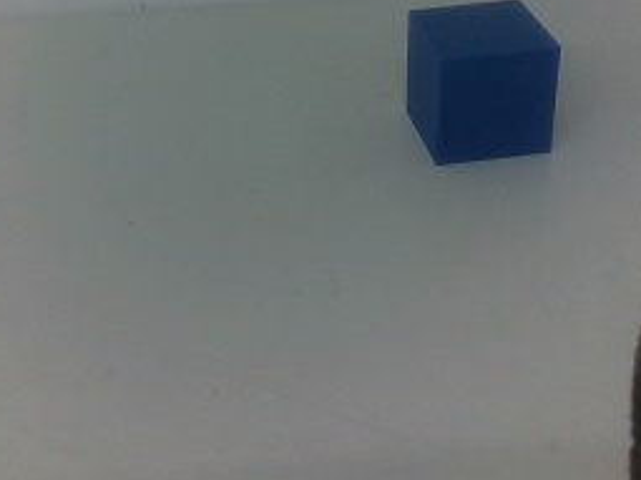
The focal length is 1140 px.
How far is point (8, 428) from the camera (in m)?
0.353
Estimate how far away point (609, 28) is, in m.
0.582
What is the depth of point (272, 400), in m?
0.359
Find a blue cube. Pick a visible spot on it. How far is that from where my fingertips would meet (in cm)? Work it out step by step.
Where the fingertips would meet: at (286, 408), depth ≈ 11.9 cm
Blue cube: at (481, 49), depth ≈ 45.4 cm
Ahead = object depth − fingertip depth = 45.4 − 11.9 = 33.5 cm
Right of the fingertips ≈ 8.9 cm
Down from the fingertips ≈ -5.6 cm
Straight-line distance = √(ahead² + right² + down²) = √(33.5² + 8.9² + (-5.6)²) = 35.1 cm
